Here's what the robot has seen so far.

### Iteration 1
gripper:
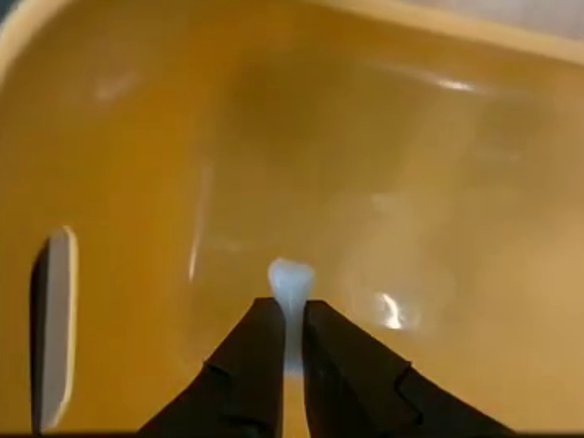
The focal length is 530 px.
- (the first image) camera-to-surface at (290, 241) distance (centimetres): 14.7

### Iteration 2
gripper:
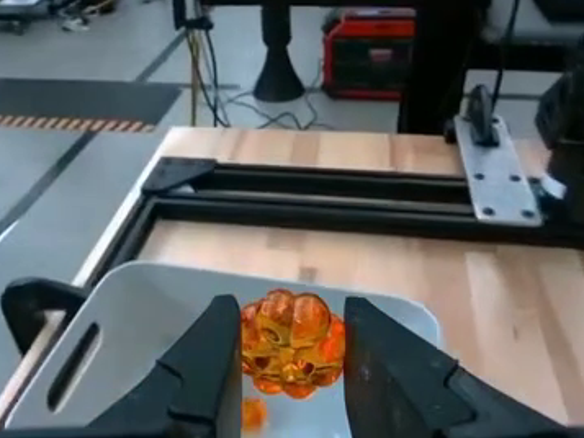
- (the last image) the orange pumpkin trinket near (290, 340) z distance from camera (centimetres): 10.8
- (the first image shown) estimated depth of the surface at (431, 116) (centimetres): 13.1
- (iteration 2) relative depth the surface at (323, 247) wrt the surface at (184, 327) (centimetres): 11.1
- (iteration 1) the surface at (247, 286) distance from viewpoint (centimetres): 15.3
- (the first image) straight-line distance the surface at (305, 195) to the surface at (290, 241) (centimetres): 1.4
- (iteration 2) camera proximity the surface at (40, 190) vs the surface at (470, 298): surface at (470, 298)
